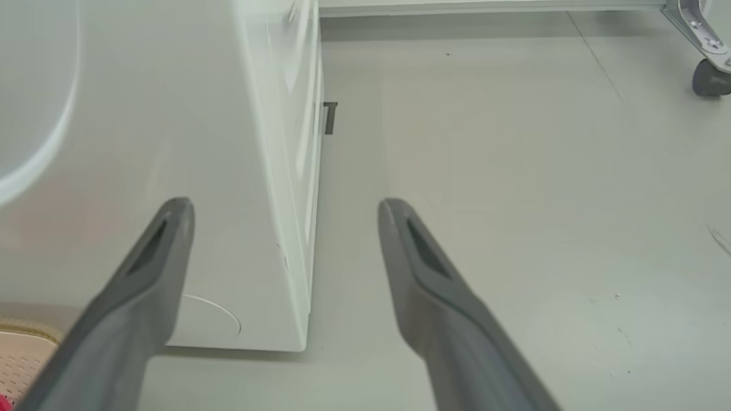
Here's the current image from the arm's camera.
Query: Find the washing machine. Give the pixel, then the depth in cm.
Result: column 190, row 65, 22.3 cm
Query: please estimate depth for the spot at column 236, row 399
Measure in cm.
Result: 45.0 cm
Query: From the camera's point of view, is the spot at column 213, row 157 or the spot at column 726, row 308 farther away?
Result: the spot at column 726, row 308
Query: Less than 100 cm from the camera: is that where the castor leg is? (yes/no)
Result: yes
